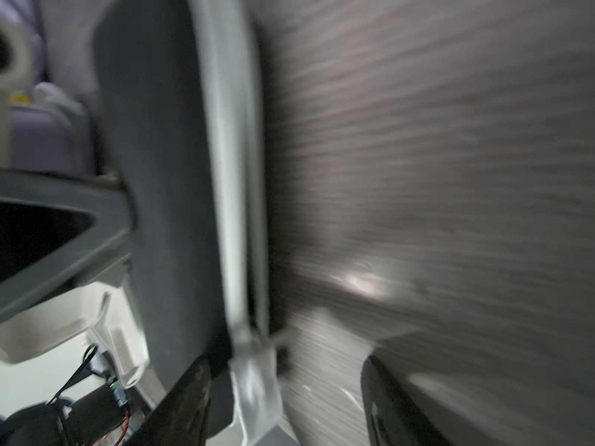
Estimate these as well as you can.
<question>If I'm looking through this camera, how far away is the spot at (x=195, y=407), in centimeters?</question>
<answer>8.0 cm</answer>
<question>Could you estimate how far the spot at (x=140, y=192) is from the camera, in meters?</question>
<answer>0.097 m</answer>
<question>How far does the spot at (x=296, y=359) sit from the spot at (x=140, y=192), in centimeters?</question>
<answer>9.7 cm</answer>
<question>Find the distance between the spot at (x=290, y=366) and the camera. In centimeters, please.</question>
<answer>12.4 cm</answer>
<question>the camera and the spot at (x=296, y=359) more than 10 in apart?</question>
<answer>no</answer>
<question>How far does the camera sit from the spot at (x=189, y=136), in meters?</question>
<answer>0.079 m</answer>
